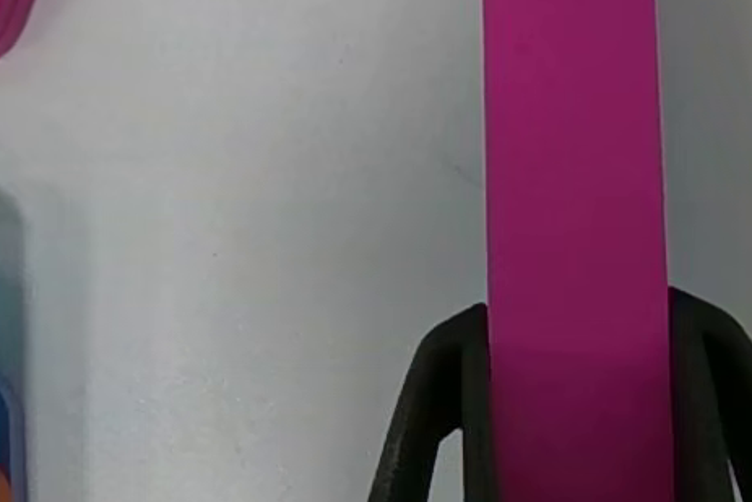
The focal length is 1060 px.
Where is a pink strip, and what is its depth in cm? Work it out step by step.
Location: (570, 190)
Opposite edges: (489, 353), (669, 344)
Span in pixels = √((669 - 489)² + (353 - 344)²) = 180 px
Physical span ≈ 2.0 cm
Distance = focal length · physical span / span in pixels = 1060 · 2.0 / 180 = 11.8 cm
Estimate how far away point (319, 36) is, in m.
0.14
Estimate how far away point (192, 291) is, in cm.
14.6
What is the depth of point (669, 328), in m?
0.12
